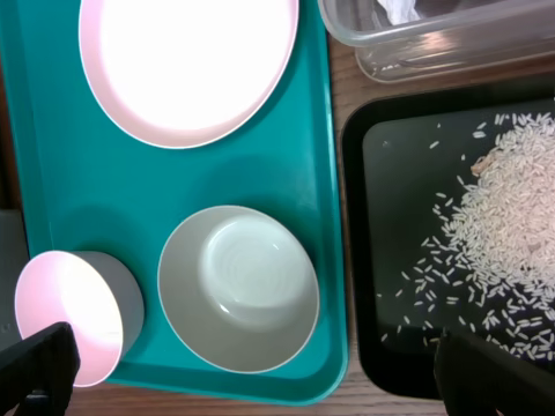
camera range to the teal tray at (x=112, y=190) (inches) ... 13.6
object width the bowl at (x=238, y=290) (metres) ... 0.120
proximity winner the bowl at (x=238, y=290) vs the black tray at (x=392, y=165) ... black tray
